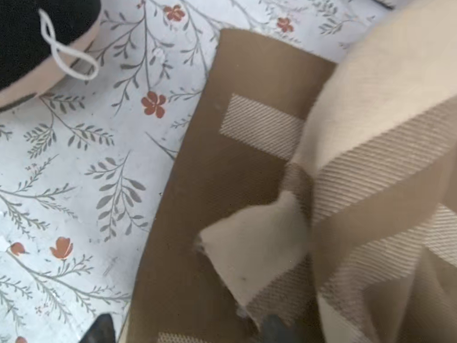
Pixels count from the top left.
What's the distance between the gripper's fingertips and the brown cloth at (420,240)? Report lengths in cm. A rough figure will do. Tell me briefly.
That's about 12 cm.

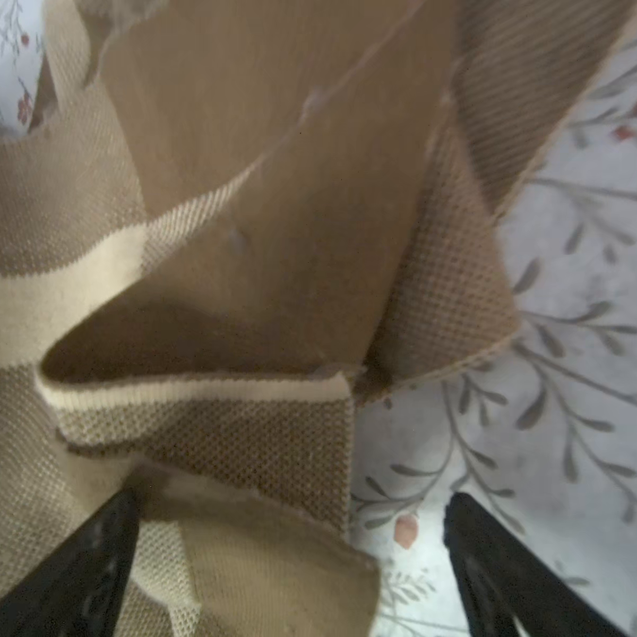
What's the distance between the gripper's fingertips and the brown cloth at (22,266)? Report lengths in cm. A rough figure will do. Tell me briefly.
That's about 12 cm.

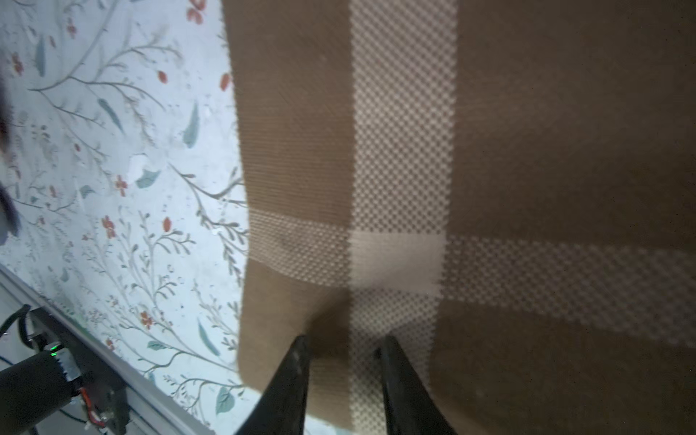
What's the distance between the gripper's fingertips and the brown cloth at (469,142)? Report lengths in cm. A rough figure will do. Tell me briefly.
That's about 8 cm.

